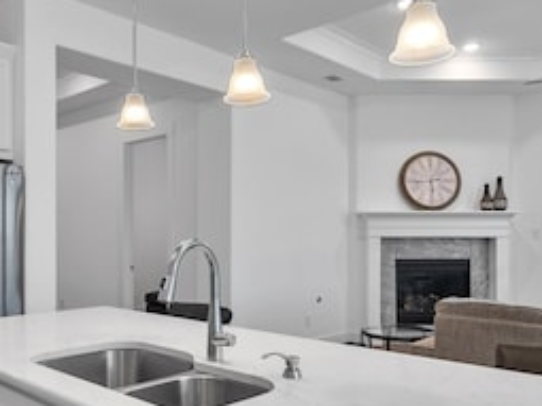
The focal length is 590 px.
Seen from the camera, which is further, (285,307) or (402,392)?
(285,307)

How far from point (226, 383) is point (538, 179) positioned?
5.71 m

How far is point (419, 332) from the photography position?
5.79 m

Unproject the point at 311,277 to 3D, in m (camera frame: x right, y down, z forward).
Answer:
(0.37, 0.77, 5.97)

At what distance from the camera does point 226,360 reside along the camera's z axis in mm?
1701

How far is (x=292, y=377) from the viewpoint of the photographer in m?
1.50

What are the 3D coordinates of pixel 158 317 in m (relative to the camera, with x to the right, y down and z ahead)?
(-0.51, 0.51, 2.51)

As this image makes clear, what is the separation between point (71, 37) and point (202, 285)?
2575 millimetres

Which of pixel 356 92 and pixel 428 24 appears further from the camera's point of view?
pixel 356 92

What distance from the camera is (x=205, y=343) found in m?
1.96

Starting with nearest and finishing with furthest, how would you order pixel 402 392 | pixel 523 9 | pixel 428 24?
pixel 402 392 → pixel 428 24 → pixel 523 9

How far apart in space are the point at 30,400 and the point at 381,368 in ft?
3.14

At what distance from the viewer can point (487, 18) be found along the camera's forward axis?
5067 millimetres

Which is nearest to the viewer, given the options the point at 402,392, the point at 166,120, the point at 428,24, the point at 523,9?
the point at 402,392

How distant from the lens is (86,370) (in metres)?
1.85

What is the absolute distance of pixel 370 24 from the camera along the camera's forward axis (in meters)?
5.03

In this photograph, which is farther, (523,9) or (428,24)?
(523,9)

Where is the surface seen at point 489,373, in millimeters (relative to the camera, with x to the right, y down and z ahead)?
(589, 473, 1665)

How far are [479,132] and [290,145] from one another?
7.30 feet

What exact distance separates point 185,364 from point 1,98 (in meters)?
2.47

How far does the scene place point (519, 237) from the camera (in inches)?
259

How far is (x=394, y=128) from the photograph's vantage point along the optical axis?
656 cm

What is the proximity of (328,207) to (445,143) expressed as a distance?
1482mm
